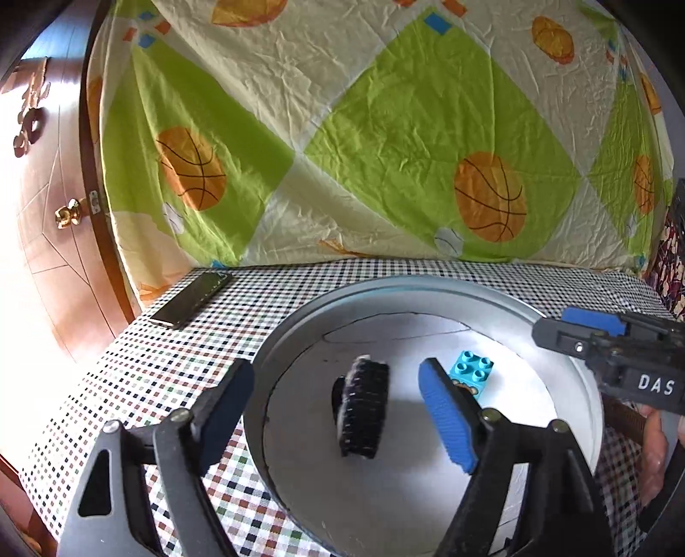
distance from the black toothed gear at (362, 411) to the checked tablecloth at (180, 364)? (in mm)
roughly 219 mm

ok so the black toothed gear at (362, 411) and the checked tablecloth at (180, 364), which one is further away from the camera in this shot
The checked tablecloth lies farther out.

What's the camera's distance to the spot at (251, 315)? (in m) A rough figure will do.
About 0.34 m from the camera.

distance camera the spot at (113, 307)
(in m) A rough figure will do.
Looks like 0.49 m.

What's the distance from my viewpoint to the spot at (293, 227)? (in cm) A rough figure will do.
Its depth is about 43 cm.

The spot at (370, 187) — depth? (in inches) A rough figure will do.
Depth: 15 in.

